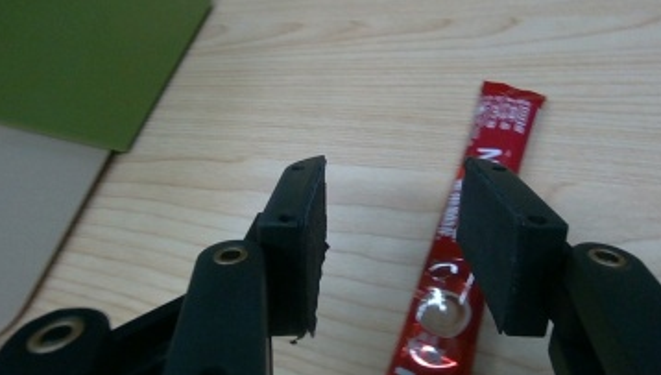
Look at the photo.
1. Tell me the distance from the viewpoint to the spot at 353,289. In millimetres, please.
145 millimetres
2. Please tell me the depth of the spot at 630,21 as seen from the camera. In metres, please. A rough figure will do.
0.18 metres
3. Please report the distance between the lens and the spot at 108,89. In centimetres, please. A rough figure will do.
19 centimetres
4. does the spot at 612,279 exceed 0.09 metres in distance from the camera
nope
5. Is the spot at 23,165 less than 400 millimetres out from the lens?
yep
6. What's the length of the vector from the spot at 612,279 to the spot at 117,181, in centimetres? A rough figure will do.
20 centimetres
